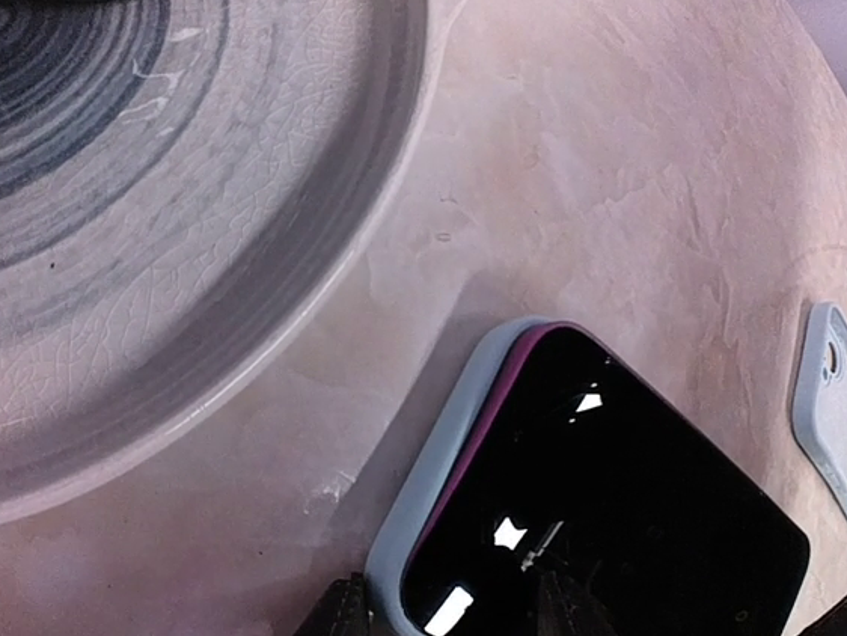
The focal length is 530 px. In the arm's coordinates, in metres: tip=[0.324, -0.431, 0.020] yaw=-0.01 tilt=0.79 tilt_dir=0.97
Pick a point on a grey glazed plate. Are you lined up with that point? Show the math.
Grey glazed plate: pixel (184, 152)
Going straight down, the gripper lands at: (452, 601)
Error right in the image ≈ -0.052 m
Error up in the image ≈ 0.082 m
Image right, in the arm's axes = (cos(yaw), sin(yaw)) = (cos(-0.01), sin(-0.01)) = (1.000, -0.010)
Image up, in the arm's axes = (-sin(yaw), cos(yaw)) = (0.010, 1.000)
Move = error right × image right + error up × image up = -0.052 × (1.000, -0.010) + 0.082 × (0.010, 1.000) = (-0.051, 0.083) m
Goal = tip + move = (0.324, -0.431) + (-0.051, 0.083) = (0.273, -0.348) m
Distance to move = √((-0.051)² + 0.083²) = 0.097 m
Lined up (within 0.02 m)? 0.097 ≥ 0.02, so no
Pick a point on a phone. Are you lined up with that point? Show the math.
Phone: pixel (570, 472)
Going straight down, the gripper lands at: (452, 601)
Error right in the image ≈ 0.027 m
Error up in the image ≈ 0.024 m
Image right, in the arm's axes = (cos(yaw), sin(yaw)) = (cos(-0.01), sin(-0.01)) = (1.000, -0.010)
Image up, in the arm's axes = (-sin(yaw), cos(yaw)) = (0.010, 1.000)
Move = error right × image right + error up × image up = 0.027 × (1.000, -0.010) + 0.024 × (0.010, 1.000) = (0.027, 0.024) m
Goal = tip + move = (0.324, -0.431) + (0.027, 0.024) = (0.351, -0.407) m
Distance to move = √(0.027² + 0.024²) = 0.036 m
Lined up (within 0.02 m)? 0.036 ≥ 0.02, so no
